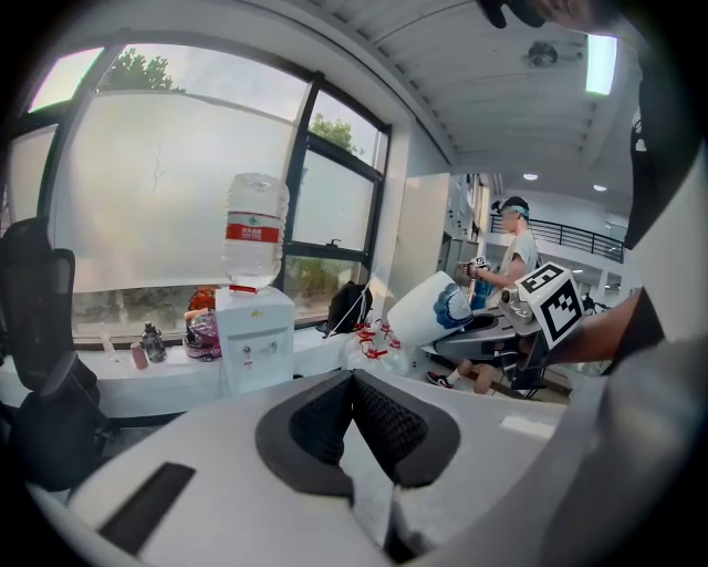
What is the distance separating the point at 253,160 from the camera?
0.871m

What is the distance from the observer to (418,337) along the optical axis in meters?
0.200

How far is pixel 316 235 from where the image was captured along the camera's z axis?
4.293 feet

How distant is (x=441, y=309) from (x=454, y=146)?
3026 mm

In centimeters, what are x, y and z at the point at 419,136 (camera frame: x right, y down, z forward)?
(73.7, -162.8, 141.7)

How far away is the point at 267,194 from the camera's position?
0.535m

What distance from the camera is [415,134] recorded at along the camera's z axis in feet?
4.464

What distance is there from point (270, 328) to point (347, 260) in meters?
1.100

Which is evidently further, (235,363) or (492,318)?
(235,363)

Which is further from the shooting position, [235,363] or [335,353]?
[335,353]

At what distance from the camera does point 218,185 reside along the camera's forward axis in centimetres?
78.9

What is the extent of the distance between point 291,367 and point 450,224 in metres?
1.554

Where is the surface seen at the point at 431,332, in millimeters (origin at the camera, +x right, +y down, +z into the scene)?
(96, 59, 189)

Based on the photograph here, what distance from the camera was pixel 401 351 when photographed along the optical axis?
1136 millimetres

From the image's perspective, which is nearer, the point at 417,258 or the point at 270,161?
the point at 270,161

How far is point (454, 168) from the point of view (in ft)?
6.683

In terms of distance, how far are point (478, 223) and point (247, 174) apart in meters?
7.192
